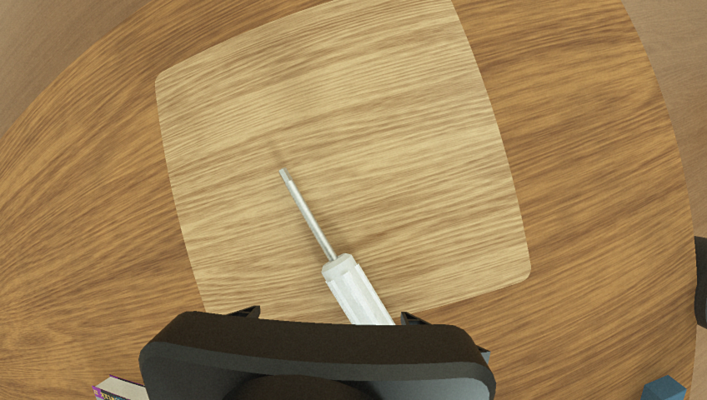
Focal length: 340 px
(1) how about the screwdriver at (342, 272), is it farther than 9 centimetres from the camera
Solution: yes
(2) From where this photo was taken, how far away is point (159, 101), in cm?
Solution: Its depth is about 24.8 centimetres.
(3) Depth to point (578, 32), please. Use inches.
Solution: 8.1 inches.
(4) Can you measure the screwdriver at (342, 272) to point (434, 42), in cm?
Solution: Close to 17.1 centimetres.
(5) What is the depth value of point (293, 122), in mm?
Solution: It's about 234 millimetres away.
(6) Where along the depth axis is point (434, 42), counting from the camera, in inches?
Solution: Roughly 8.7 inches.
